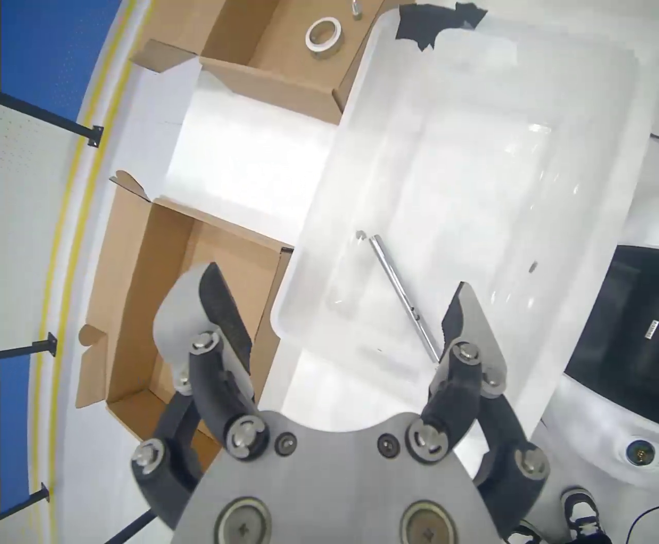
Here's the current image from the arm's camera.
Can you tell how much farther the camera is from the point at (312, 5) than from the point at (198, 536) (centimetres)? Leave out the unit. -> 26.1
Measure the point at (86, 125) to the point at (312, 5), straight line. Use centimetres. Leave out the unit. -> 171.5
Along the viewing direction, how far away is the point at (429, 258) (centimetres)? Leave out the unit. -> 26.2
